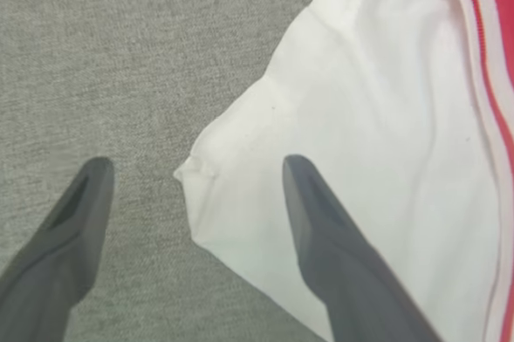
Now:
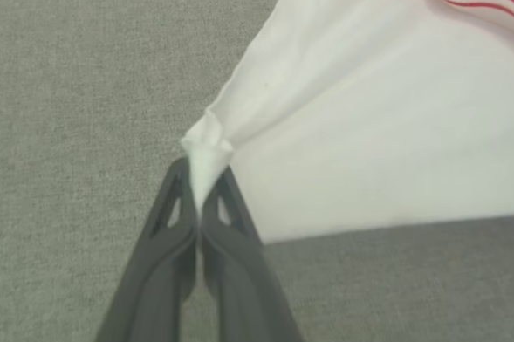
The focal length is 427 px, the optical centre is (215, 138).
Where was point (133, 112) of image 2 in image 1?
out of view
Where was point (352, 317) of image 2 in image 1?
[134, 96]
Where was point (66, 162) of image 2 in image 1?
out of view
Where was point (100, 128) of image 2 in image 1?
out of view
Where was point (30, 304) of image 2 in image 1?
out of view
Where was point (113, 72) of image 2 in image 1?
out of view
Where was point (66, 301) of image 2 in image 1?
out of view
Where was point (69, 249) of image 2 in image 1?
out of view
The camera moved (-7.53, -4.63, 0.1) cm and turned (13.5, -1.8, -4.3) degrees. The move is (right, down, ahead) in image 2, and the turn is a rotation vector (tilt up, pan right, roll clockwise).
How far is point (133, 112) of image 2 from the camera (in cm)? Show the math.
Match in image 1: out of view, so can't triangulate
Depth by eye ≈ 21.1 cm
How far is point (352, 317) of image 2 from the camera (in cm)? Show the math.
Match in image 1: (134, 96)
Lens distortion: small
With the camera's turn undone = (134, 96) rotated by (-13.5, 1.8, 4.3) degrees = (147, 192)
Shift in x = 147 − 352 = -205 px
Pixels from centre = 147 − 215 = -68 px
Depth = (focal length × move right − pixels from centre × move ahead) / shift = (427 × (-7.53) − (-68) × 0.1) / (-205) = (-3215.31 − (-6.8)) / (-205) = -3208.51 / (-205) = 15.7 cm
